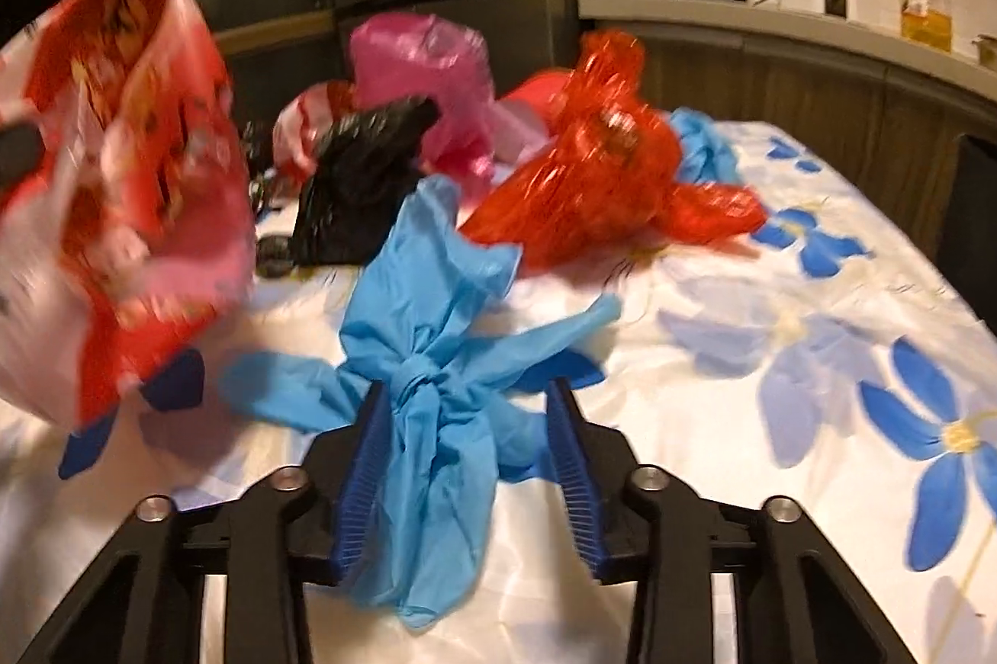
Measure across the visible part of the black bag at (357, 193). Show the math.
True size: about 8.7 cm
Edges: (329, 265), (394, 101)
Size in the image = sqrt((394 - 329)^2 + (265 - 101)^2) = 176 px
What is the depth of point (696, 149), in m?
0.244
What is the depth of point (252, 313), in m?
0.196
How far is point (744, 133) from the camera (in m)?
0.445
